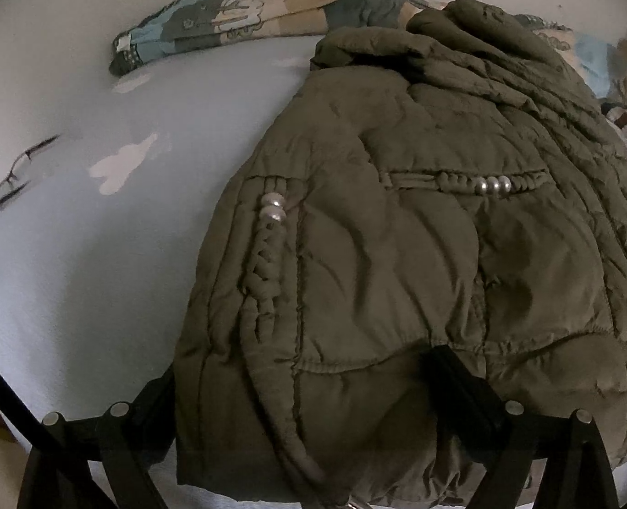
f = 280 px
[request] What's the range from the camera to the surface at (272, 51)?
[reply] 43.6 cm
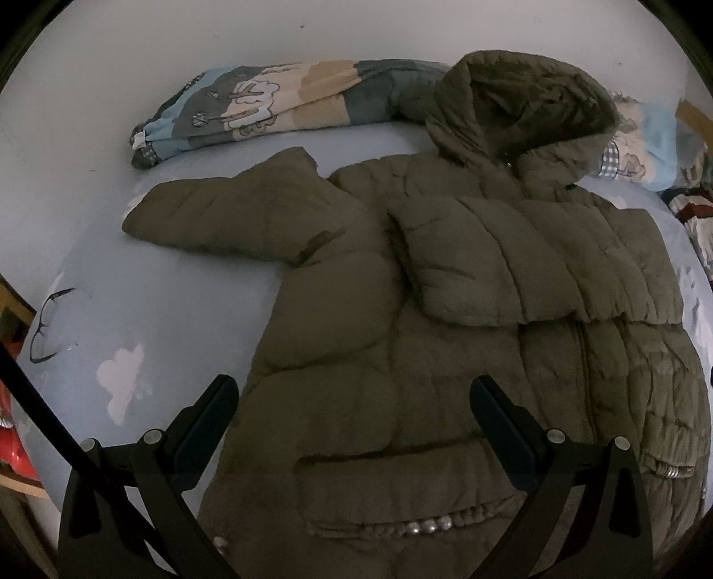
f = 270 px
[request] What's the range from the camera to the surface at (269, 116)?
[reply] 45.7 cm
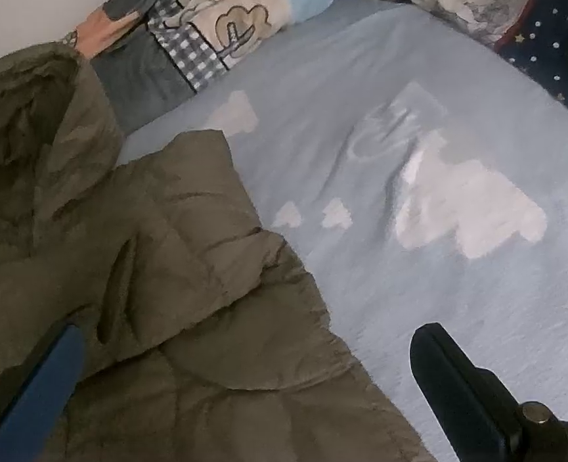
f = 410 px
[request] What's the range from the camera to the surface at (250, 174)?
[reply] 40.6 cm
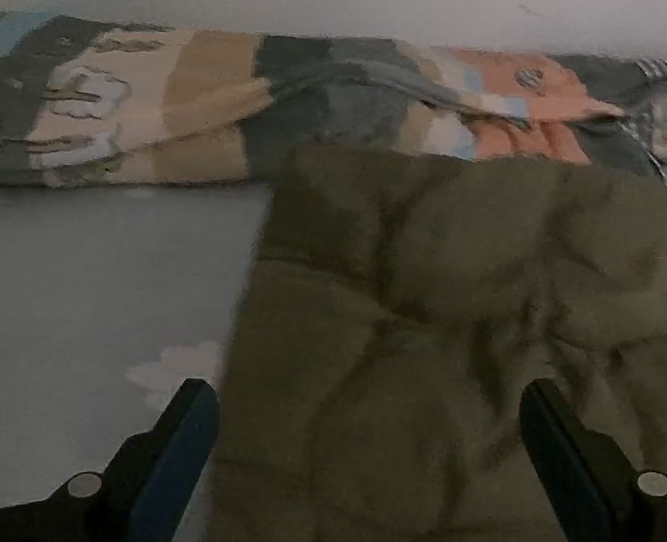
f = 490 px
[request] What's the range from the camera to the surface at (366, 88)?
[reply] 52.2 cm
